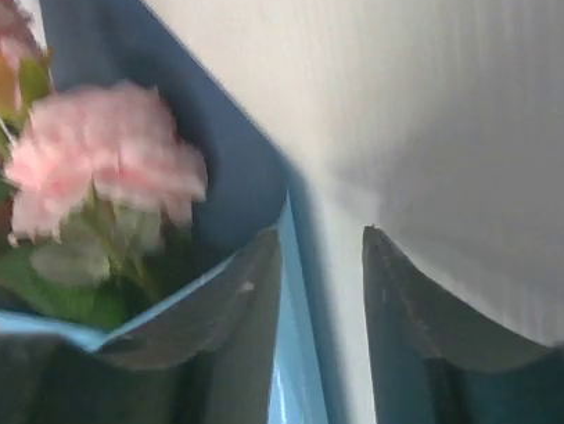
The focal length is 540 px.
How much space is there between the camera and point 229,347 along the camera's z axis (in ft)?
0.270

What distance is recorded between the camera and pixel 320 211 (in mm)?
171

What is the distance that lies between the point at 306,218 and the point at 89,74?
0.173 metres

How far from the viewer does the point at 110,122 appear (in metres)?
0.198

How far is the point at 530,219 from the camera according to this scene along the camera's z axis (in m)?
0.111

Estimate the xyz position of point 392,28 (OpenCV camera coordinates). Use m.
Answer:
(0.025, -0.041, 0.117)

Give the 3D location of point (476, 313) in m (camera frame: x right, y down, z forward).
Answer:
(0.032, 0.016, 0.087)

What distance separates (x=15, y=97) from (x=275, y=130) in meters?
0.119

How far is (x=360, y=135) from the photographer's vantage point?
0.464 feet

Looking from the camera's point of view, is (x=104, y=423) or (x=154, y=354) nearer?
(x=104, y=423)

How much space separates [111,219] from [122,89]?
0.177ft

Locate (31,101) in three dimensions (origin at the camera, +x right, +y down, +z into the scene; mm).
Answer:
(-100, -45, 222)

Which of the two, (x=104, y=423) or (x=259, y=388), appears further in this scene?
(x=259, y=388)

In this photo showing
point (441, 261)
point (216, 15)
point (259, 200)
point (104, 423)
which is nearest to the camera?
point (104, 423)

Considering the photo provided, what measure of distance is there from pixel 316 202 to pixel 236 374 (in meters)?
0.089

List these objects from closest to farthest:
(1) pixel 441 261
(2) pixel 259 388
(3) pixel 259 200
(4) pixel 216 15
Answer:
(2) pixel 259 388 < (1) pixel 441 261 < (4) pixel 216 15 < (3) pixel 259 200

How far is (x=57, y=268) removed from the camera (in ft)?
0.752

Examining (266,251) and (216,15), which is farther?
(216,15)

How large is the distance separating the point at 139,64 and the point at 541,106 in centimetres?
18.0

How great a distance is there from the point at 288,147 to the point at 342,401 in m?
0.108

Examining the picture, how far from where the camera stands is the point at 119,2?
223mm

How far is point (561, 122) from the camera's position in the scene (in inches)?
3.77

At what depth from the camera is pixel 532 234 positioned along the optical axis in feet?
0.368
